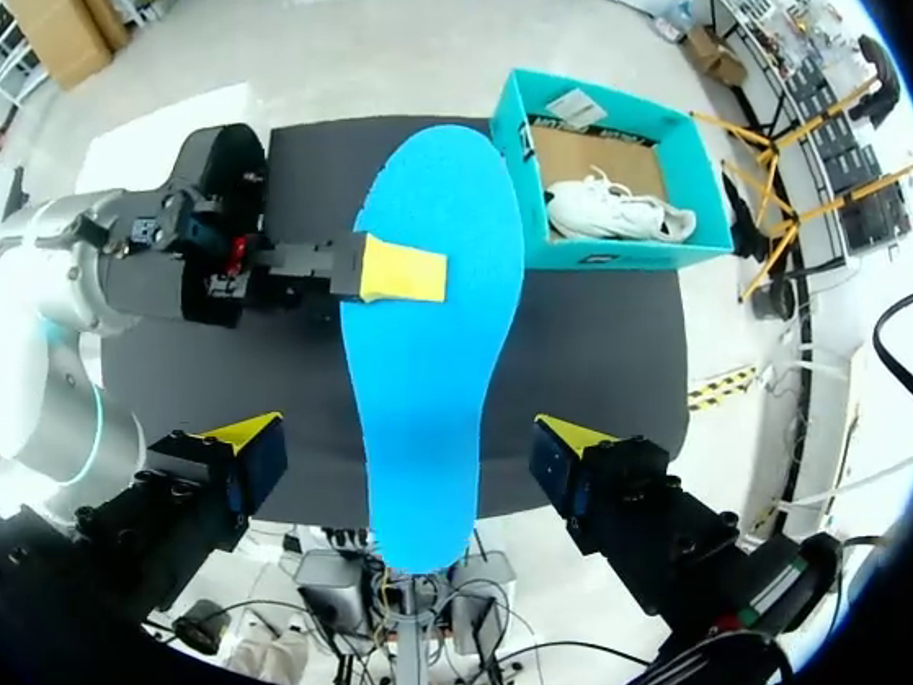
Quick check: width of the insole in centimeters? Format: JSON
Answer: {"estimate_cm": 7.5}
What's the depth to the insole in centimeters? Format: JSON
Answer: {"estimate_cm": 15.9}
